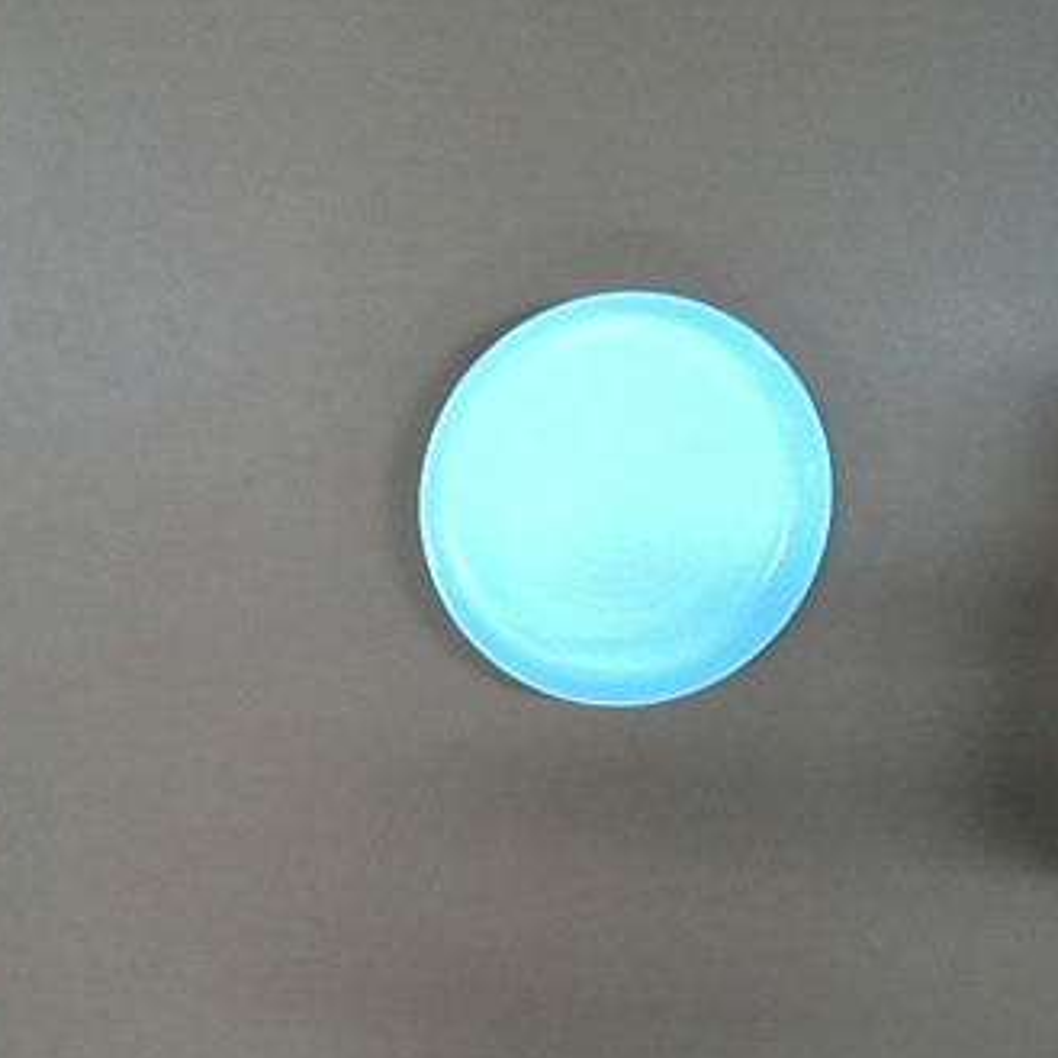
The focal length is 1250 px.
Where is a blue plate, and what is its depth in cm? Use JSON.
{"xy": [628, 464], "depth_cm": 57.3}
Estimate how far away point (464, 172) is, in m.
0.550
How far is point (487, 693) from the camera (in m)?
0.597
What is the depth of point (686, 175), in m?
0.550
